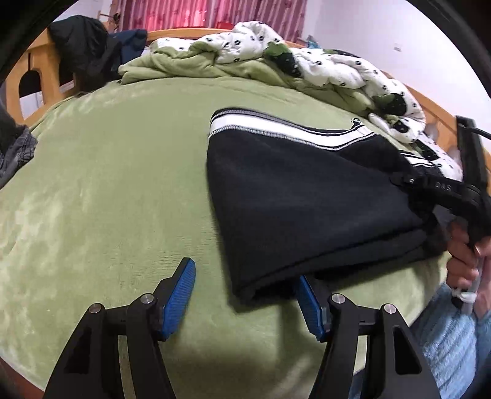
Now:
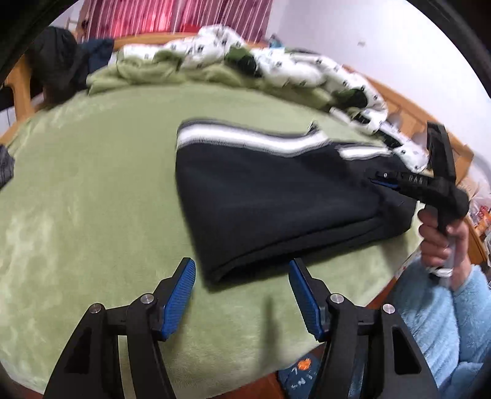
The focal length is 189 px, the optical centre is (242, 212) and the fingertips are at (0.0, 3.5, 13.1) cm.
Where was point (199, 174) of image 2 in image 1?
[233, 165]
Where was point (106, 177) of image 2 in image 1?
[128, 165]
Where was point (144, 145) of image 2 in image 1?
[174, 132]
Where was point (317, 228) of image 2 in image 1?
[362, 237]
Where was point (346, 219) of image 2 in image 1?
[391, 229]
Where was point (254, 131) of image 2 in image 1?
[294, 124]
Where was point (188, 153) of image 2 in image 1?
[223, 140]
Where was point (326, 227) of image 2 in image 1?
[372, 237]
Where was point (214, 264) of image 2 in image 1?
[247, 275]
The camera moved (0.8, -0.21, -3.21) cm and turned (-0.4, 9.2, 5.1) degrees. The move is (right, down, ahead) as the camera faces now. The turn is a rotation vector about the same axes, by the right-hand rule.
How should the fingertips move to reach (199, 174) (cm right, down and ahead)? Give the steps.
Same point in image 1: (233, 165)
Lens distortion: small
Corrected for the turn = (233, 165) rotated by (0.4, -9.2, -5.1) degrees = (198, 165)
Shift in y = 165 - 174 = -9 px, too small to triangulate
Depth by eye ~ 20.7 cm
Right of the camera ~ -4.8 cm
Down from the camera ~ -4.3 cm
From the fingertips = (right, down, depth) - fingertips = (-4.8, -4.3, 20.7) - (0.0, 3.5, 13.1) = (-4.8, -7.8, 7.6) cm
Between the fingers? no
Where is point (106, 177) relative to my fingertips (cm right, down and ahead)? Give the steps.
Same point in image 1: (128, 165)
Lens distortion: too large to triangulate
Depth by eye ~ 20.6 cm
Right of the camera ~ -18.6 cm
Down from the camera ~ -4.8 cm
From the fingertips = (right, down, depth) - fingertips = (-18.6, -4.8, 20.6) - (0.0, 3.5, 13.1) = (-18.6, -8.3, 7.5) cm
Between the fingers? no
